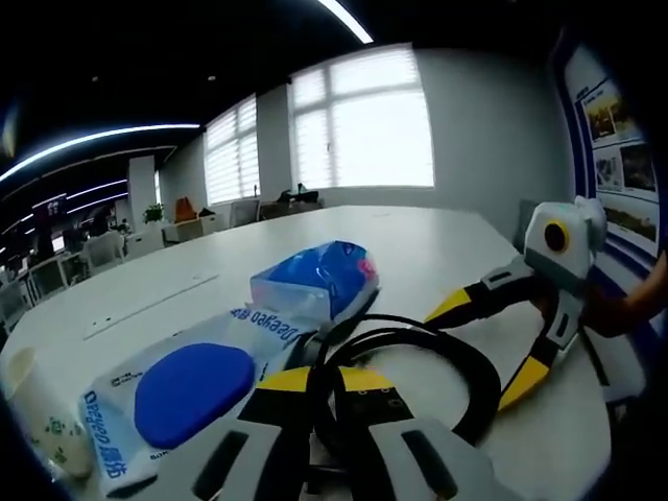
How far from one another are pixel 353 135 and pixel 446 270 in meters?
2.33

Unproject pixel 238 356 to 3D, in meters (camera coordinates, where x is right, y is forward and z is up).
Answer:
(-0.074, 0.155, -0.074)

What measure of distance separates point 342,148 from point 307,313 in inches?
98.01

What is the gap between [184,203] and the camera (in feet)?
9.07

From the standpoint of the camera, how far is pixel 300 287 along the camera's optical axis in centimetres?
20.3

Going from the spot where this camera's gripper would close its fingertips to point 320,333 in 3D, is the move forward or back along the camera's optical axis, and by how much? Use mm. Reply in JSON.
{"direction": "forward", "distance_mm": 59}

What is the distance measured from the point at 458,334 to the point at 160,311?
0.39 m

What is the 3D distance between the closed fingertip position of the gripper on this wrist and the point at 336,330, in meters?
0.07

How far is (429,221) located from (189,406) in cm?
93.1

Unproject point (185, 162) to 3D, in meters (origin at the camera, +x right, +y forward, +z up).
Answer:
(-3.344, 3.886, 2.345)

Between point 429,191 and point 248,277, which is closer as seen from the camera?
point 248,277

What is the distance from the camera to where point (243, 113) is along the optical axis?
113.25 inches

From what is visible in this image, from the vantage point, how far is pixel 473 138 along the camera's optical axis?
4.907 feet

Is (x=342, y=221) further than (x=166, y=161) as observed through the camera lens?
No

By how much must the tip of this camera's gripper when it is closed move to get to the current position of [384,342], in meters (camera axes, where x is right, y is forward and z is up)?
(0.049, 0.051, -0.016)

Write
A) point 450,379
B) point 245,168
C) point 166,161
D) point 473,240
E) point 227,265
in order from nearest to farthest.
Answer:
point 450,379 < point 227,265 < point 473,240 < point 245,168 < point 166,161

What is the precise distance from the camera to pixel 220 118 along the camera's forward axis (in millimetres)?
3194

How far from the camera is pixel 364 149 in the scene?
2154 mm

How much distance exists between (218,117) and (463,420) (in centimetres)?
489.2

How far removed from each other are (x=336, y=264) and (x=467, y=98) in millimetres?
2376

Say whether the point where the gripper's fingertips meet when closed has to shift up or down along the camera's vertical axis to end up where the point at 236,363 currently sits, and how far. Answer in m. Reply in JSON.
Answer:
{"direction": "down", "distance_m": 0.027}

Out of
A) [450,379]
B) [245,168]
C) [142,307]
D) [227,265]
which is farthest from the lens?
[245,168]

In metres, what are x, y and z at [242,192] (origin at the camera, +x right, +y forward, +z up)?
(-1.430, 3.278, 1.165)

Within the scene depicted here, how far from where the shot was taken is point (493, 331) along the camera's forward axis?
0.577ft

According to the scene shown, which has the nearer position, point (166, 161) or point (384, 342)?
point (384, 342)

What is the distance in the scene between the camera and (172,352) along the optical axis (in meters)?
0.15

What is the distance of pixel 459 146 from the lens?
160.2 centimetres
